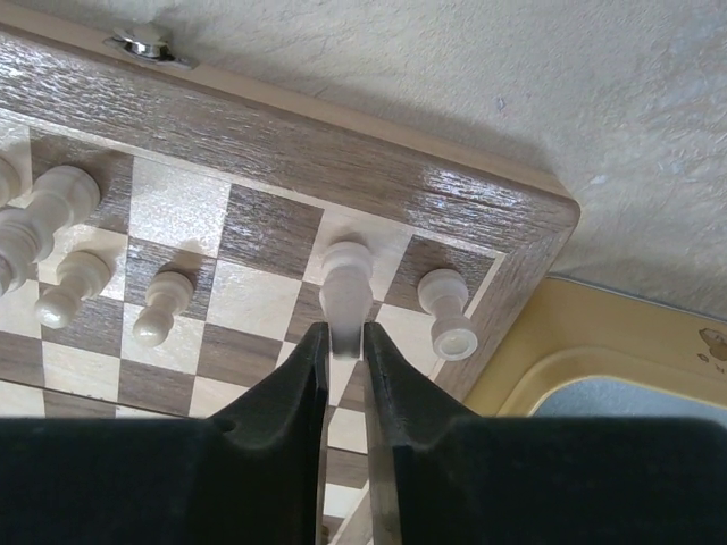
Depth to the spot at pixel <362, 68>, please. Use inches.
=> 6.3 in or so.
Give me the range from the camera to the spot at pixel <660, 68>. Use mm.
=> 162 mm or so.
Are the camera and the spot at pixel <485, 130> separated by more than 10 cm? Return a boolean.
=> True
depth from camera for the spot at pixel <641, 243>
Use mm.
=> I'd say 199 mm.
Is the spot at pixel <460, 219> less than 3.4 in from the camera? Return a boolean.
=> False
